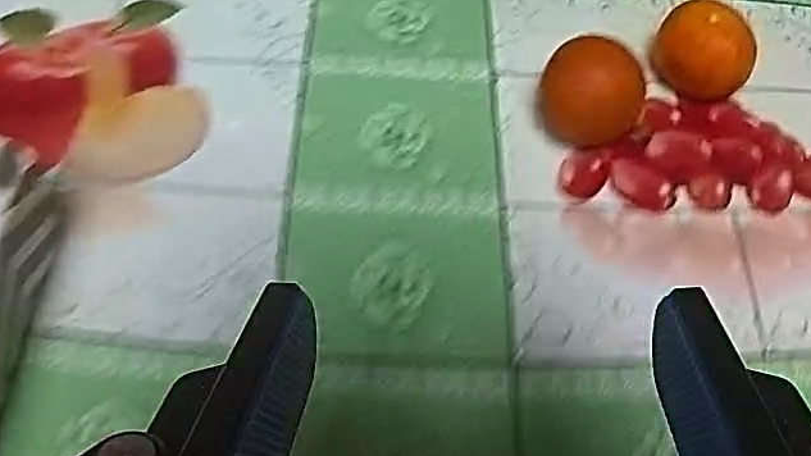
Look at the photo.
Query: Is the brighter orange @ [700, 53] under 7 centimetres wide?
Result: yes
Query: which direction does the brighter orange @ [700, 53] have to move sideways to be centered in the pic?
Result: left
